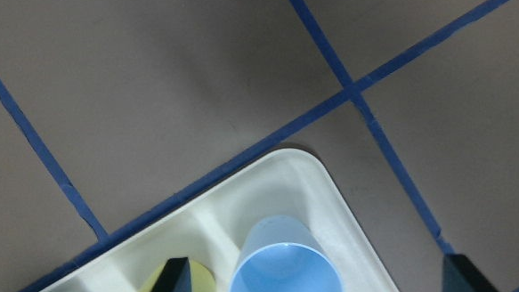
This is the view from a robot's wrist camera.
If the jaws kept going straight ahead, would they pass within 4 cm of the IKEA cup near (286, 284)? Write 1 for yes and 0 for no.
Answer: 0
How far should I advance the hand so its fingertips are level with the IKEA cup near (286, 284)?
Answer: 15.6 cm
